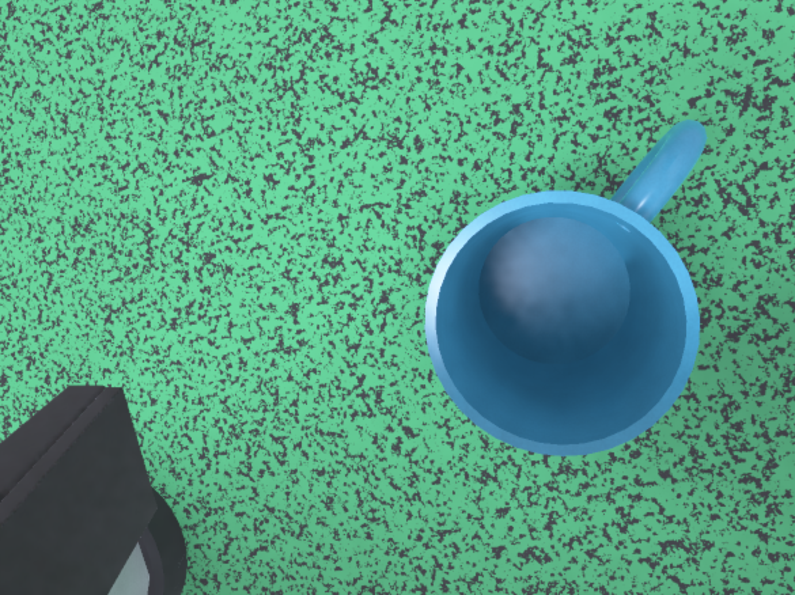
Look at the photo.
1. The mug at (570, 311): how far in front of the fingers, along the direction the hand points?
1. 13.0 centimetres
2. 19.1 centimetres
1.
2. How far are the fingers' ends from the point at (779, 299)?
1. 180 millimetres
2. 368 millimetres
1.
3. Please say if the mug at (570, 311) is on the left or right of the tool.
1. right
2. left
1.
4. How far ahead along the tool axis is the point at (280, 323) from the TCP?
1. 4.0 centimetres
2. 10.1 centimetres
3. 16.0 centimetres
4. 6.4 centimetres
3.
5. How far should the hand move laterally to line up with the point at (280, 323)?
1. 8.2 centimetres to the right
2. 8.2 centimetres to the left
2.
